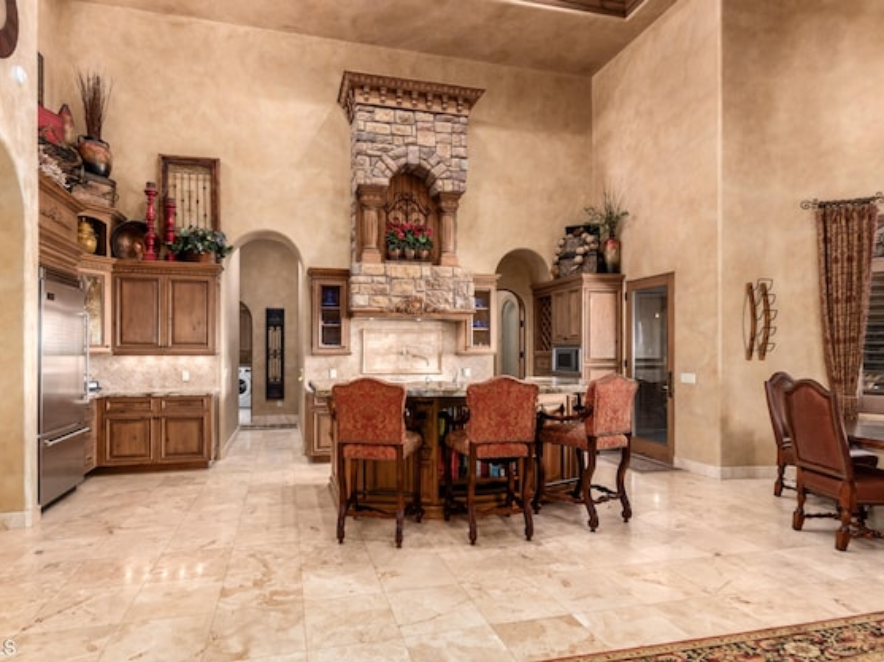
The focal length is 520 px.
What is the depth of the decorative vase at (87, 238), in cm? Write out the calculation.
Endpoints: (86, 218), (86, 253)
Physical span ≈ 37.1 cm
Span in pixels = 253 − 218 = 35 px
Distance = focal length × physical span ÷ span in pixels = 520 × 37.1 ÷ 35 = 551.2 cm
